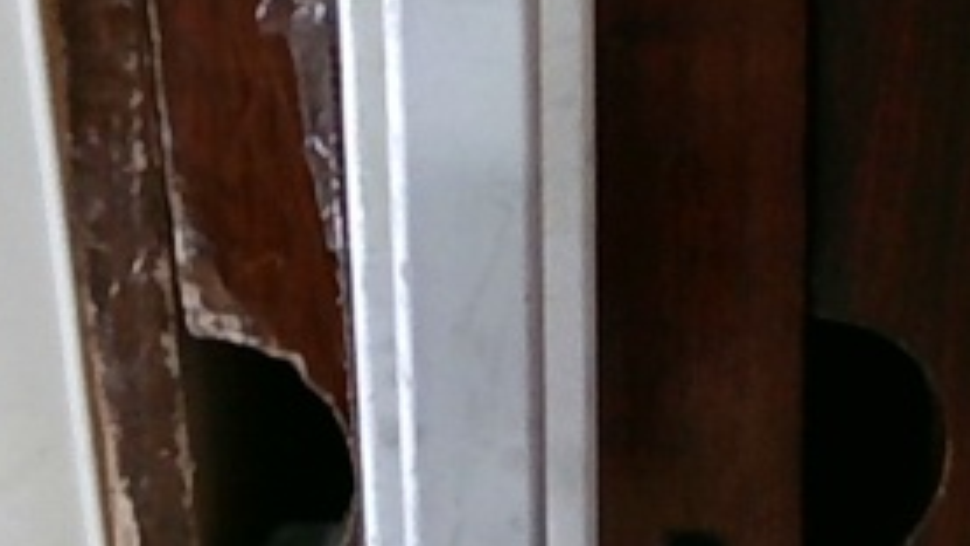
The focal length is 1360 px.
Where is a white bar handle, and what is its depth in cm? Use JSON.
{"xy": [463, 285], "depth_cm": 13.0}
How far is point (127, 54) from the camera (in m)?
0.168
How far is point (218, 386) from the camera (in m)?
0.181
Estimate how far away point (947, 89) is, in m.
0.177
